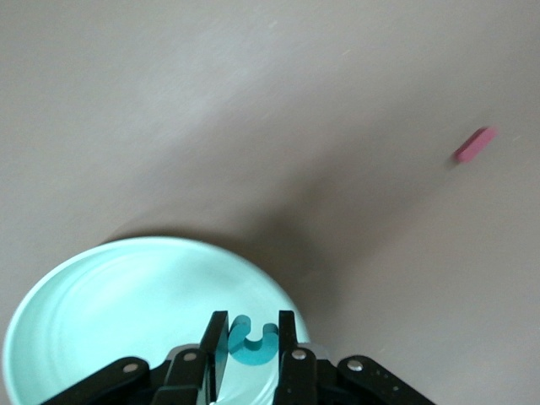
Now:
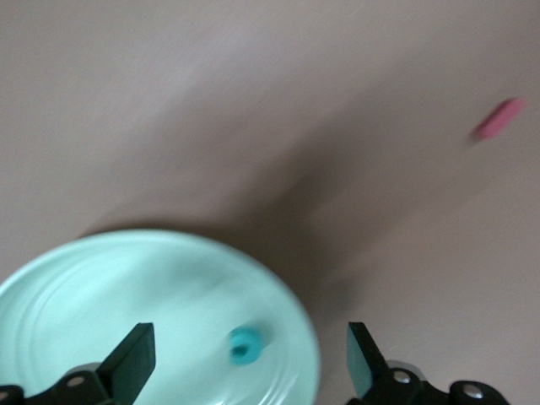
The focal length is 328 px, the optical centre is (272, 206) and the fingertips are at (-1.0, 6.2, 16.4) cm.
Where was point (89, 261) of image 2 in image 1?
[112, 263]
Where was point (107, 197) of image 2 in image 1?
[129, 207]
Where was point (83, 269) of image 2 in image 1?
[106, 269]
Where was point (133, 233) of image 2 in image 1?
[152, 239]
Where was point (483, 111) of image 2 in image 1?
[460, 138]
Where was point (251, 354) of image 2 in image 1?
[265, 355]
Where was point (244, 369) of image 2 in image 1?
[256, 369]
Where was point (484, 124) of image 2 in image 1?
[461, 150]
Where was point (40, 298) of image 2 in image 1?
[69, 293]
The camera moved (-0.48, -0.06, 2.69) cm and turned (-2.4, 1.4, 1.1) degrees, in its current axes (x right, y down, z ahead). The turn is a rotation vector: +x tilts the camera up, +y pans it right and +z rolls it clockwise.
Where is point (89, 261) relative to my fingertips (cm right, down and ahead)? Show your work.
In image 1: (112, 263)
Lens distortion: small, but the shift is too small to rely on once the turn is undone
Estimated depth ≈ 17.6 cm
Right of the camera ≈ -10.0 cm
Down from the camera ≈ 3.0 cm
From the fingertips = (right, down, depth) - fingertips = (-10.0, 3.0, 17.6) - (-1.0, 6.2, 16.4) = (-9.0, -3.2, 1.2) cm
If I closed now, would that point be between the fingertips? no
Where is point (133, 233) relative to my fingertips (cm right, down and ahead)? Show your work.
In image 1: (152, 239)
Lens distortion: small
With the camera's turn undone = (152, 239) rotated by (2.4, -1.4, -1.1) degrees = (144, 228)
Shift in x = 144 - 133 = 11 px
Pixels from centre = 144 - 272 = -128 px
Depth = (focal length × move right - pixels from centre × move ahead) / shift = (328 × (-0.48) - (-128) × 2.69) / 11 = (-157.44 - (-344.32)) / 11 = 186.88 / 11 = 17.0 cm
Right of the camera = (x - centre x) × depth / focal length = (133 - 272) × 17.0 / 328 = -7.2 cm
Down from the camera = (y - centre y) × depth / focal length = (233 - 206) × 17.0 / 328 = 1.4 cm
From the fingertips = (right, down, depth) - fingertips = (-7.2, 1.4, 17.0) - (-1.0, 6.2, 16.4) = (-6.2, -4.8, 0.6) cm
If I closed now, would that point be between the fingertips? no
